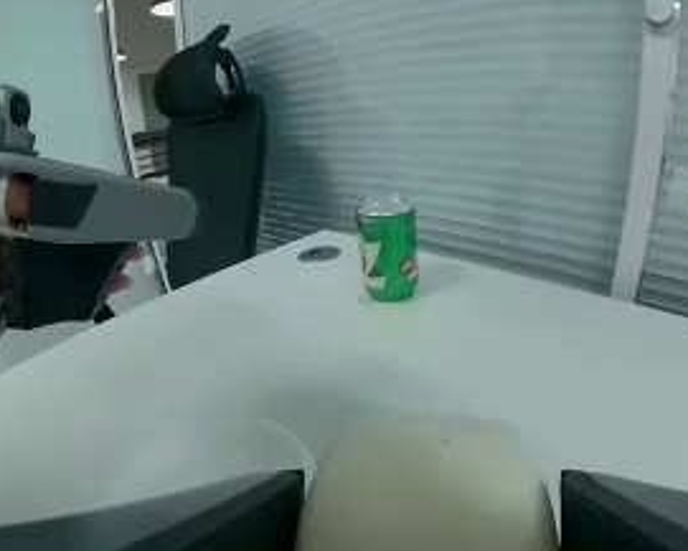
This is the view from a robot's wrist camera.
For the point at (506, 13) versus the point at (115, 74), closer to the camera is the point at (506, 13).
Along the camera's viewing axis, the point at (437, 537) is 6 cm out.
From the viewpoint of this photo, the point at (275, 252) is 65 cm away.
